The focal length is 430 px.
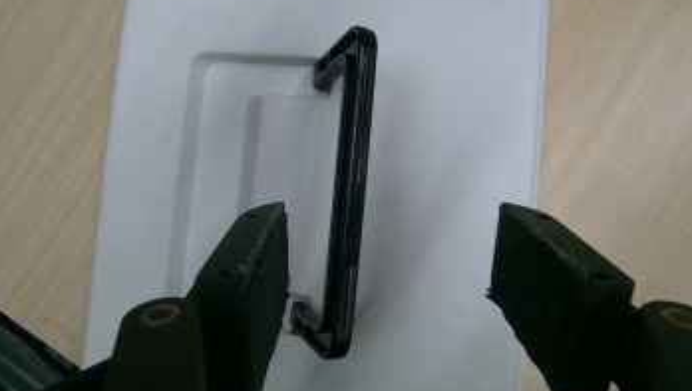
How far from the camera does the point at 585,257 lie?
0.249ft

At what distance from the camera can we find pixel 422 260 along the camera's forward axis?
17.0 cm

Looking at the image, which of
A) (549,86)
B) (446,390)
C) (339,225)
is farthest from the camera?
(549,86)

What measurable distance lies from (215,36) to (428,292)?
0.136 meters

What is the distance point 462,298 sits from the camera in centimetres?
16.8

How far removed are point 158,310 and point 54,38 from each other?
20.6cm

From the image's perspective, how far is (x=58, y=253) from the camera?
8.08 inches

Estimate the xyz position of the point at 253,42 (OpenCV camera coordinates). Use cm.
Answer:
(-3.8, -6.3, 17.9)

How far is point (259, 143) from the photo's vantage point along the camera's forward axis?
17.9 centimetres

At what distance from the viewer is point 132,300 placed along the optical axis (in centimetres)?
17.5

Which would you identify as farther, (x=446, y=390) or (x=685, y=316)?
(x=446, y=390)

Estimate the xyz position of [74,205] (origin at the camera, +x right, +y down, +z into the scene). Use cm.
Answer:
(-12.9, 0.5, 20.6)

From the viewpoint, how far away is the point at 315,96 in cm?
17.8

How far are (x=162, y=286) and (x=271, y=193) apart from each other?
0.192ft

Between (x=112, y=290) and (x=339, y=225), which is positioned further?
(x=112, y=290)

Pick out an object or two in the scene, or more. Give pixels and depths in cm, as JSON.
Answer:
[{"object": "black handle", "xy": [350, 189], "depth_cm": 13.0}]

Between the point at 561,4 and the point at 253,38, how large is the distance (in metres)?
0.139

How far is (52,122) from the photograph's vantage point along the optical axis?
0.210 m
